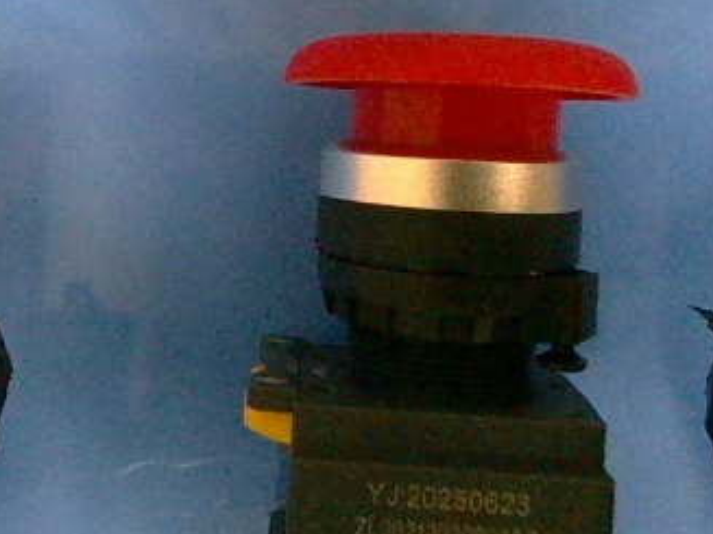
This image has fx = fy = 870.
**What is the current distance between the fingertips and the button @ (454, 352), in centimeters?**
1.8 cm

